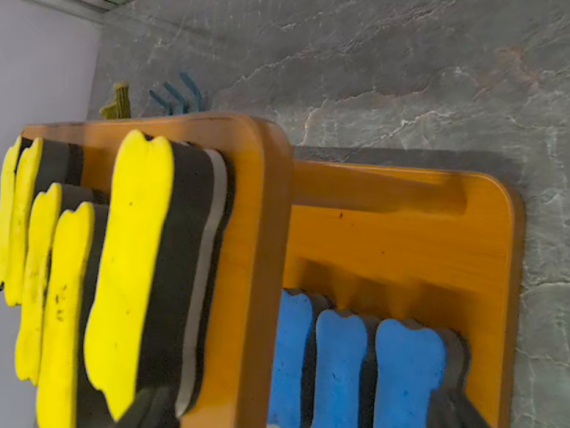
Question: For this image, determine the depth of the spot at (388,240).
A: 130mm B: 30mm C: 63mm D: 269mm
Answer: D

Question: Out of the spot at (333,79) and the spot at (70,216), which one is the farther away?
A: the spot at (70,216) B: the spot at (333,79)
Answer: B

Question: camera to the spot at (158,274) distance pls
A: 137mm B: 70mm C: 268mm D: 36mm
Answer: A

Question: Could you estimate how far the spot at (238,197) is from the camera?
A: 76mm B: 143mm C: 41mm D: 22mm
Answer: B

Question: Not the pixel distance, the real one: how far is the spot at (121,372) from the spot at (205,413)?
A: 25mm B: 14mm C: 44mm
Answer: A

Question: So how far away from us is the spot at (121,372) in this picture?
A: 143mm B: 74mm
Answer: A

Question: What's the camera depth reading for the spot at (205,413)?
A: 458mm B: 145mm C: 212mm D: 312mm
Answer: B

Question: Straight-line distance, the spot at (158,274) to the spot at (238,197)?
A: 29mm B: 7mm C: 14mm
Answer: A

